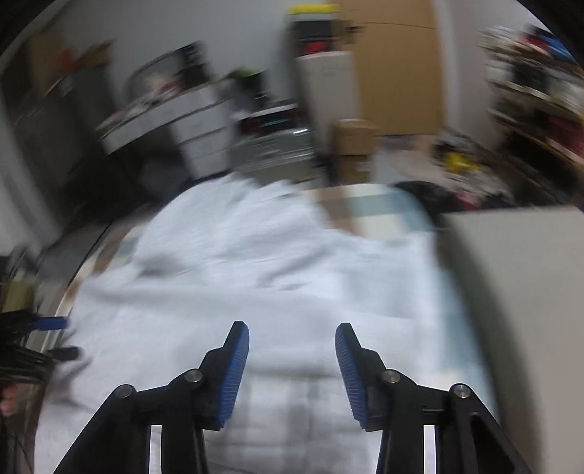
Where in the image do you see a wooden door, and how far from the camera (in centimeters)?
(396, 61), 152.0 centimeters

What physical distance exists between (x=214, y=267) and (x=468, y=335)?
11.99 inches

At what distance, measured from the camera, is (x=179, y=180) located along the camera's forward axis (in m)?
1.777

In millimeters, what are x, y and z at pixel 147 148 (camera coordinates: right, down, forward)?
(-1235, -795, 1776)

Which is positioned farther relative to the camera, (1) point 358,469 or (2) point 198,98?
(2) point 198,98

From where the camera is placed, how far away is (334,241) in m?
0.310

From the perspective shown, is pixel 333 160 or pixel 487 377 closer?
pixel 487 377

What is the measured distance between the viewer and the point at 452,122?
5.762ft

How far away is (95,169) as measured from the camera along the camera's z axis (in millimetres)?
1595

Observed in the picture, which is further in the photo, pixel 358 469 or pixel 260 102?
pixel 260 102

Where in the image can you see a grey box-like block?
(525, 289)

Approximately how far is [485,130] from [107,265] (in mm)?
2238

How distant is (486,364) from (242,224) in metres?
0.331

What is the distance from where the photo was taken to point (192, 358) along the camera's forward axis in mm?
208

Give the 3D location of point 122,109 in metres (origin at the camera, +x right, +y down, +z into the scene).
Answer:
(-1.579, -1.255, 1.701)

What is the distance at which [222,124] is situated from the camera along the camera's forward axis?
1.515 m

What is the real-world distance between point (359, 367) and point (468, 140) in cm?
199.3

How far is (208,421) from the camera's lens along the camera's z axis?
0.192 ft

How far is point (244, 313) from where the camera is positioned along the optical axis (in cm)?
23.9
